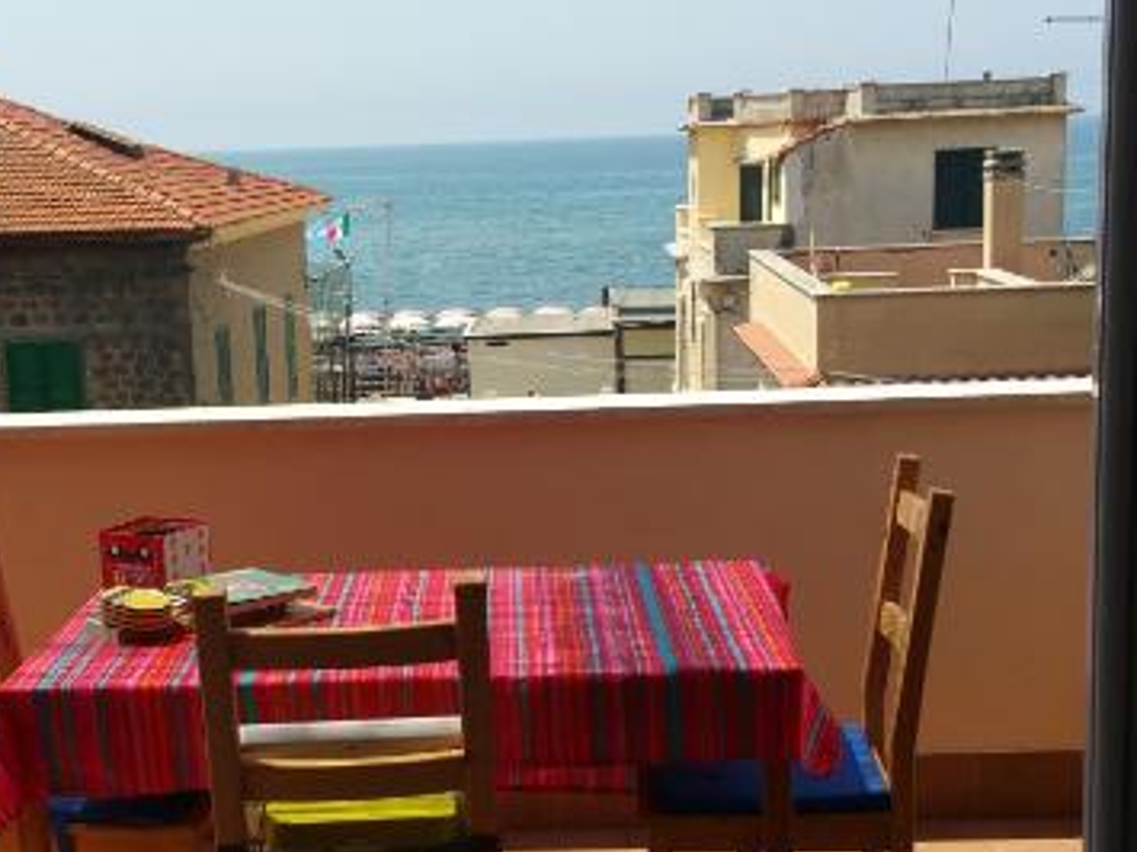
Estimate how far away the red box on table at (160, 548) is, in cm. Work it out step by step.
Endpoints: (98, 552), (210, 552)
Physical span ≈ 17.5 cm
Span in the image = 210 − 98 = 112 px
Focal length ≈ 2150 px
Distance = focal length × physical span / span in the image = 2150 × 17.5 / 112 = 335.9 cm
